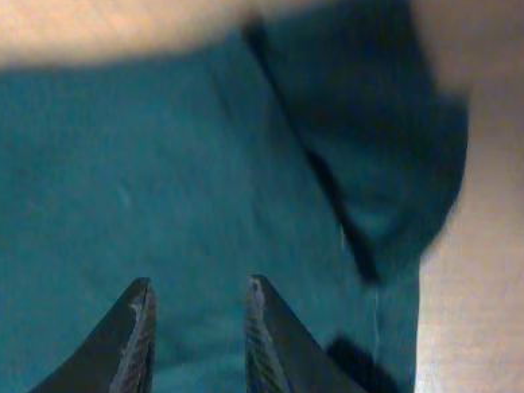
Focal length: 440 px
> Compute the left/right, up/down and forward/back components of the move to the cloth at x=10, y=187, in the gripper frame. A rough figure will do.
It's 9 centimetres left, 3 centimetres down and 12 centimetres forward in the gripper's frame.
